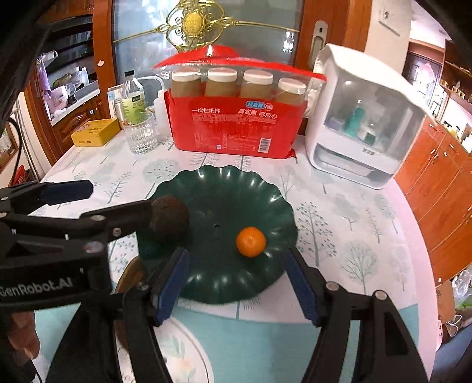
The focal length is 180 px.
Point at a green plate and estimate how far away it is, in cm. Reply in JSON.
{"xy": [227, 200], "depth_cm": 30.9}
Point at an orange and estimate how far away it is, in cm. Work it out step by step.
Pixel: (250, 239)
Endpoints: (240, 231), (261, 252)
Apparent size = √((261 − 240)² + (252 − 231)²) = 30 px
True size ≈ 3.9 cm
Depth = focal length × true size ÷ apparent size = 180 × 3.9 ÷ 30 = 23.4 cm
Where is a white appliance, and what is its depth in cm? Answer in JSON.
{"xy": [364, 123], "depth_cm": 28.5}
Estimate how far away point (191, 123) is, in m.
0.334
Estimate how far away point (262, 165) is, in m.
0.391
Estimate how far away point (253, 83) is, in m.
0.270
